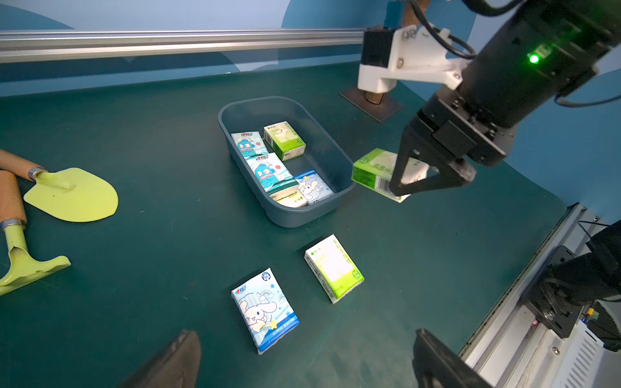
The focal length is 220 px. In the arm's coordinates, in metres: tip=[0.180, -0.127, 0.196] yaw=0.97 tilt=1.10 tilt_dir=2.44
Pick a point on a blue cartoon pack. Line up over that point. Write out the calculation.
Blue cartoon pack: at (268, 170)
Where the gripper would land: (275, 358)
Error right in the image ≈ -0.031 m
Error up in the image ≈ 0.222 m
Image right, in the arm's axes = (cos(yaw), sin(yaw)) = (cos(0.97), sin(0.97)) = (0.565, 0.825)
Image up, in the arm's axes = (-sin(yaw), cos(yaw)) = (-0.825, 0.565)
Move = error right × image right + error up × image up = -0.031 × (0.565, 0.825) + 0.222 × (-0.825, 0.565) = (-0.201, 0.100) m
Goal = tip + move = (0.180, -0.127) + (-0.201, 0.100) = (-0.021, -0.027) m
Length of the move = √((-0.201)² + 0.100²) = 0.225 m
Lined up before the move (within 0.02 m)? 0.225 ≥ 0.02, so no
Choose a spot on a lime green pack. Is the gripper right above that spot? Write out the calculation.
Lime green pack: at (284, 139)
Where the gripper would land: (275, 358)
Error right in the image ≈ -0.011 m, after correcting for the viewing angle (in raw pixels, the point is right of the landing spot)
Error up in the image ≈ 0.315 m
Image right, in the arm's axes = (cos(yaw), sin(yaw)) = (cos(0.97), sin(0.97)) = (0.565, 0.825)
Image up, in the arm's axes = (-sin(yaw), cos(yaw)) = (-0.825, 0.565)
Move = error right × image right + error up × image up = -0.011 × (0.565, 0.825) + 0.315 × (-0.825, 0.565) = (-0.266, 0.169) m
Goal = tip + move = (0.180, -0.127) + (-0.266, 0.169) = (-0.086, 0.042) m
Length of the move = √((-0.266)² + 0.169²) = 0.315 m
Lined up (within 0.02 m)? 0.315 ≥ 0.02, so no
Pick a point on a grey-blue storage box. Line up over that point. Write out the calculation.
Grey-blue storage box: at (302, 218)
Where the gripper would land: (275, 358)
Error right in the image ≈ 0.025 m
Error up in the image ≈ 0.156 m
Image right, in the arm's axes = (cos(yaw), sin(yaw)) = (cos(0.97), sin(0.97)) = (0.565, 0.825)
Image up, in the arm's axes = (-sin(yaw), cos(yaw)) = (-0.825, 0.565)
Move = error right × image right + error up × image up = 0.025 × (0.565, 0.825) + 0.156 × (-0.825, 0.565) = (-0.115, 0.109) m
Goal = tip + move = (0.180, -0.127) + (-0.115, 0.109) = (0.065, -0.018) m
Length of the move = √((-0.115)² + 0.109²) = 0.158 m
Lined up before the move (within 0.02 m)? 0.158 ≥ 0.02, so no
